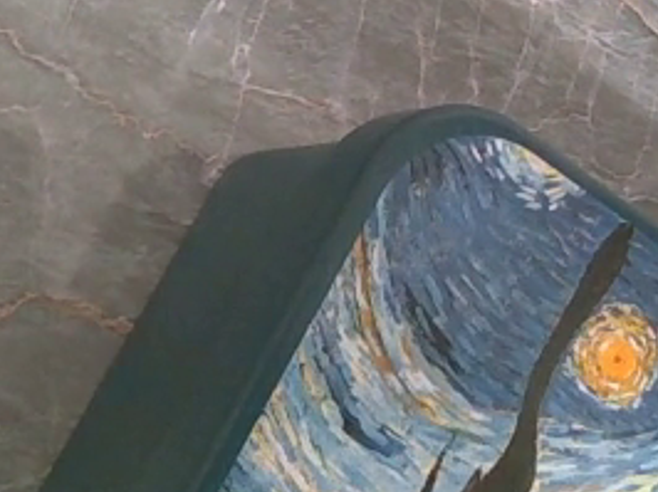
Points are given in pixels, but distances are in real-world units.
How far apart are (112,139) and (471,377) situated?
86mm

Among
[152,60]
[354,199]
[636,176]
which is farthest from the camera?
[636,176]

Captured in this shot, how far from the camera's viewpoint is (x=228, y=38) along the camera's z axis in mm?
177

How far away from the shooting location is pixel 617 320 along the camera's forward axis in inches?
4.69

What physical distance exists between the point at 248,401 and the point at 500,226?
35mm

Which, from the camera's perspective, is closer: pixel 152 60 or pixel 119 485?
pixel 119 485

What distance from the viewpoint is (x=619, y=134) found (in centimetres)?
21.0

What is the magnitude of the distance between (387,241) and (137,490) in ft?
0.13

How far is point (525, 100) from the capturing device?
20.1 centimetres

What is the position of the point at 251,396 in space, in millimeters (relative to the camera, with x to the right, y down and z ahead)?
(-8, 16, 103)

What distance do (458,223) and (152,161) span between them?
7.9cm

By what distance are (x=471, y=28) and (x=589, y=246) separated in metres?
0.09

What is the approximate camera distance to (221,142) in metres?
0.18

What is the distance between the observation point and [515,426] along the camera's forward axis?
0.12 metres

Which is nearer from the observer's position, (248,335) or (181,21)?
(248,335)

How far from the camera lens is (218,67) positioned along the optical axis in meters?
0.18

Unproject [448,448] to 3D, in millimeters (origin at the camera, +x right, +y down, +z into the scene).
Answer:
(14, 23, 112)

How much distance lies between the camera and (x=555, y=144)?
0.669 feet

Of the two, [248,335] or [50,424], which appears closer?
[248,335]

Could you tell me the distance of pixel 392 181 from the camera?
107 mm

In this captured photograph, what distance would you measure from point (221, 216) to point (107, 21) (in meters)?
0.04

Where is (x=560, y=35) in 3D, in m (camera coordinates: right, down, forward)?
(0.048, -0.044, 0.203)

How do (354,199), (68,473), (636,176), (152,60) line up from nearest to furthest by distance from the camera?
(354,199) → (68,473) → (152,60) → (636,176)
